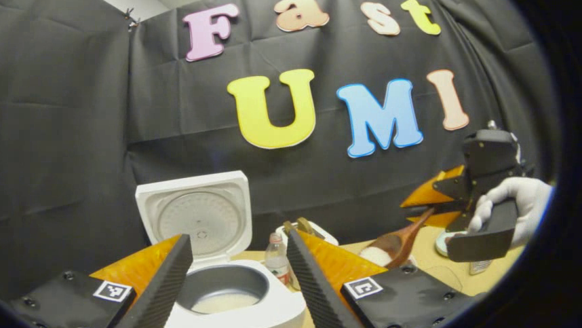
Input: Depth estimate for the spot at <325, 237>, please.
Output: Somewhere near 0.603 m.
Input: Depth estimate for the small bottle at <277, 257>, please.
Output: Somewhere near 0.557 m.
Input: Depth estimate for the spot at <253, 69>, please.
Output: Somewhere near 0.833 m.
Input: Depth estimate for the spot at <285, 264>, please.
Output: Somewhere near 0.562 m.
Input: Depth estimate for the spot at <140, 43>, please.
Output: Somewhere near 0.786 m.
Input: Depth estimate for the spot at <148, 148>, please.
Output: Somewhere near 0.837 m.
